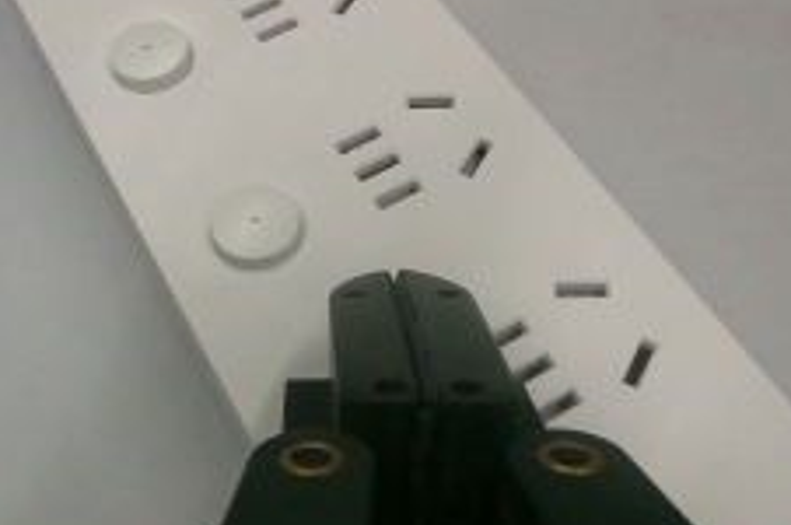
[request] State which way the round white button at pixel <152, 47> must move sideways for it to be horizontally centred in the photo. Answer in JSON.
[reply] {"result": "right"}
[request] To put the power strip at pixel <327, 148> at the round white button at pixel <152, 47>, which way in the frame must it move? Answer with up or down. Answer in JSON.
[reply] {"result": "up"}
[request] To get to the round white button at pixel <152, 47> in this view, which way must the power strip at pixel <327, 148> slide, left or right? Answer in JSON.
[reply] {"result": "left"}
[request] So the gripper opens to 0.026 m. Is the round white button at pixel <152, 47> too wide for it? Answer in JSON.
[reply] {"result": false}
